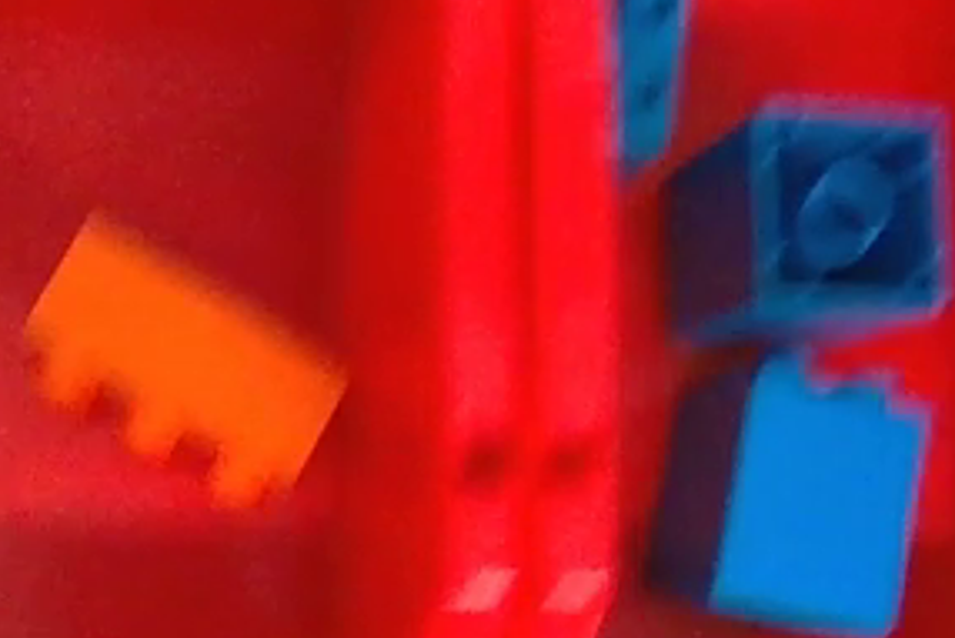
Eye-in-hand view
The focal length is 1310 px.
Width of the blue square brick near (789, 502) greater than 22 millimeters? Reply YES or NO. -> YES
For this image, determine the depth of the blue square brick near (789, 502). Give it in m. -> I'd estimate 0.211 meters.
